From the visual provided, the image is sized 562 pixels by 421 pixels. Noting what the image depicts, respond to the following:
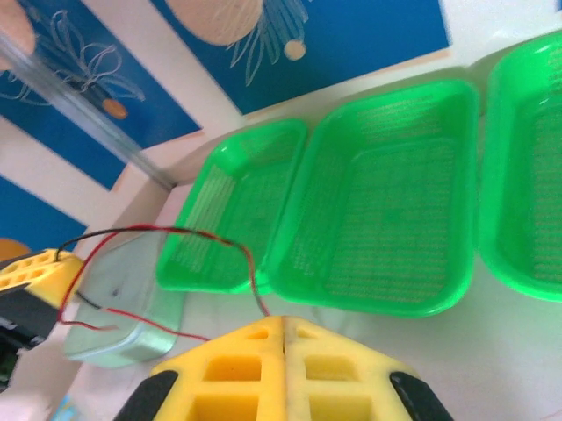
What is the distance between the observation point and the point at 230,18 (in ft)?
1.862

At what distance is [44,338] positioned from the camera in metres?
0.281

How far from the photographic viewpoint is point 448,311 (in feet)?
1.388

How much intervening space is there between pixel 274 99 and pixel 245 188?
0.713 feet

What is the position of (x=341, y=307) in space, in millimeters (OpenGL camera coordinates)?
(72, -114, -404)

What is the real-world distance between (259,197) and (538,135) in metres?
0.498

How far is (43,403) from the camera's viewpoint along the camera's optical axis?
752mm

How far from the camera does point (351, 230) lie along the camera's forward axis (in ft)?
1.874

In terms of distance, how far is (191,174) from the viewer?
1008mm

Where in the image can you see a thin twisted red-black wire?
[251,265]

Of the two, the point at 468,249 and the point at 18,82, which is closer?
the point at 468,249

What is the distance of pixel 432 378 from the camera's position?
392 mm

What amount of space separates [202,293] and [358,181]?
14.69 inches

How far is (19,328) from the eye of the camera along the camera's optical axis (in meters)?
0.276

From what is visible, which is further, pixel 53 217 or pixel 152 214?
pixel 152 214

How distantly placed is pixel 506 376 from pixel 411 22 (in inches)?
18.53

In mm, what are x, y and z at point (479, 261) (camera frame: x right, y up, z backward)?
(255, -65, -436)

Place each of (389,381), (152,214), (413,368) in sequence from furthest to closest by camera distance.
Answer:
(152,214) → (413,368) → (389,381)
